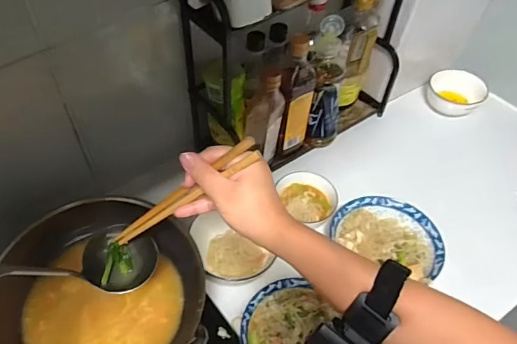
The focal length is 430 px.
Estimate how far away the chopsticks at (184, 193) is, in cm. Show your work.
Edges: (112, 242), (254, 147)
Physical size ≈ 17.9 cm
Size in the image = √((254 - 112)² + (242 - 147)²) = 171 px
Distance from the camera = focal length · physical size / size in the image = 430 · 17.9 / 171 = 45.0 cm
